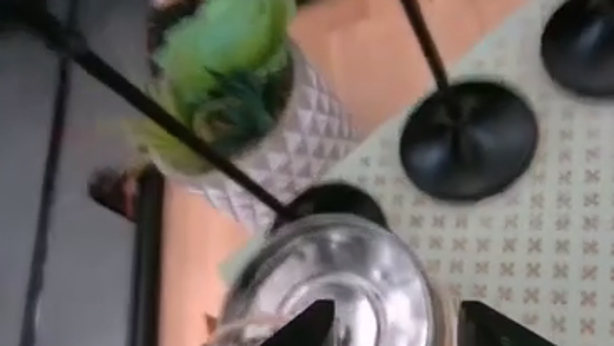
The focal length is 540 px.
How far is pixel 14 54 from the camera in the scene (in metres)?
2.72

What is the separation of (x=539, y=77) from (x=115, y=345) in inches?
63.08

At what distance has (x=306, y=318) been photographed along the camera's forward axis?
0.09 meters

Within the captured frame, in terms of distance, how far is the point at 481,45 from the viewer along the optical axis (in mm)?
293

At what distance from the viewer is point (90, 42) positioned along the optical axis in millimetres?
2442

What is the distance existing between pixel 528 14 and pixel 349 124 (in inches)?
6.33

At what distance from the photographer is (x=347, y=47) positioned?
0.53 meters

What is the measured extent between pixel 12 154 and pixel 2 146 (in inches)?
4.39

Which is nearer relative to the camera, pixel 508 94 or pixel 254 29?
pixel 508 94

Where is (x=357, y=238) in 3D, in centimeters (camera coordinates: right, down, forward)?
(1.7, 2.1, 17.2)

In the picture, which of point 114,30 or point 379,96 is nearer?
point 379,96

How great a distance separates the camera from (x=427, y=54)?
0.707 feet

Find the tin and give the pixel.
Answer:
(341, 340)

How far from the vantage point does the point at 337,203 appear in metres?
0.27

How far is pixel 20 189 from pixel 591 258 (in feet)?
7.64

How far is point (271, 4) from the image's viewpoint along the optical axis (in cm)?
36.3

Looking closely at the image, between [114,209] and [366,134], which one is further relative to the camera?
[114,209]

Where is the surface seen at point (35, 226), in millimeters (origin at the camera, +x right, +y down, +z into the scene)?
(-993, 201, 2043)
